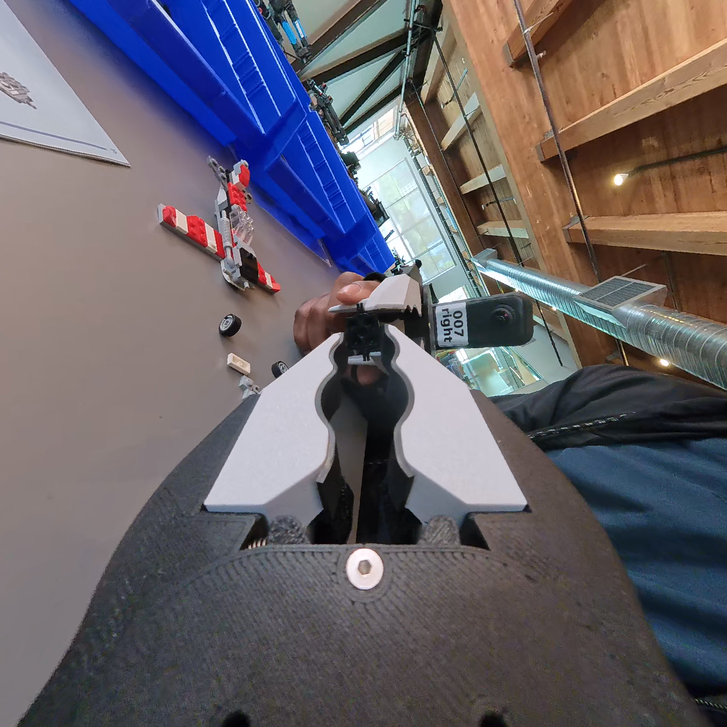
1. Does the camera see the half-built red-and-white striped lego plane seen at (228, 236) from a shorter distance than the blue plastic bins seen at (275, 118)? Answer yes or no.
yes
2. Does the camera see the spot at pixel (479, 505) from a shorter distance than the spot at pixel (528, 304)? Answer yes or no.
yes
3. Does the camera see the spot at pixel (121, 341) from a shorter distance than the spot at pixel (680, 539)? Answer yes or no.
yes
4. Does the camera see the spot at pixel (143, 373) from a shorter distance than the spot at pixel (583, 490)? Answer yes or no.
yes
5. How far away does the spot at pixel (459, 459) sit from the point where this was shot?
about 73 millimeters
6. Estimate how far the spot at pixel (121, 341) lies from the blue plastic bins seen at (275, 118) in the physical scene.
about 346 millimeters
